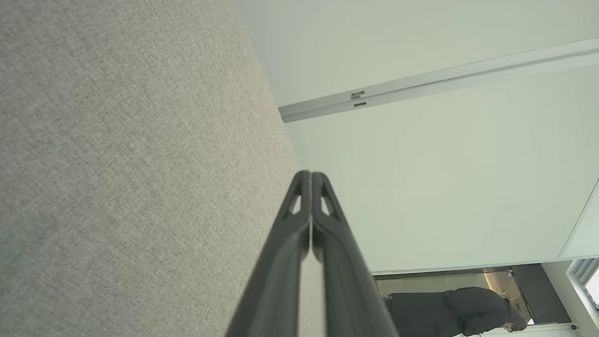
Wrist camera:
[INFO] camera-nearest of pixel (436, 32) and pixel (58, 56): pixel (58, 56)
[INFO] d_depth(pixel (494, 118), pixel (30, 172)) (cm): 62.8
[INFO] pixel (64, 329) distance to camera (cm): 11.7
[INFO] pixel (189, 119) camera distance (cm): 20.7
